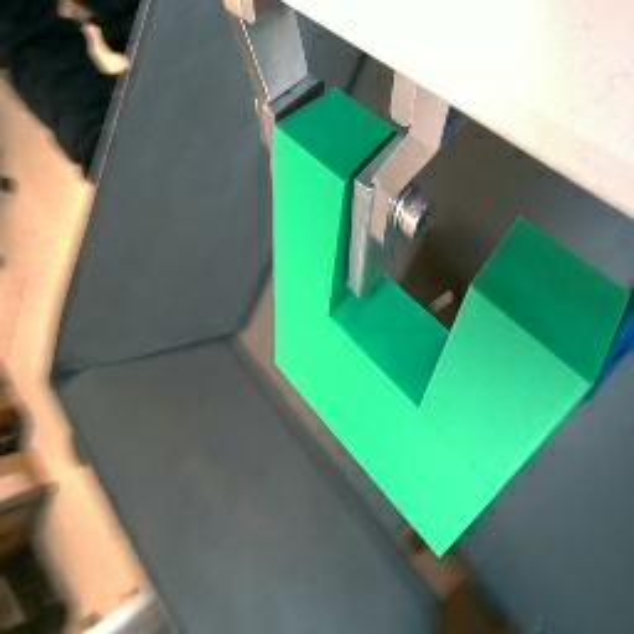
At what distance from the camera does point [243, 506] appear? Answer in cm. approximately 43.8 cm
What's the camera's distance to point [58, 459]? Answer in cm. approximately 150.7 cm
Ranking point [404, 610] and point [63, 610] by distance from the camera, which comes out farther? point [63, 610]
Does point [454, 268] or point [199, 335] sit farther from the camera? point [199, 335]
Given 110 cm, is point [26, 97] nearer the camera than that? (yes/no) yes
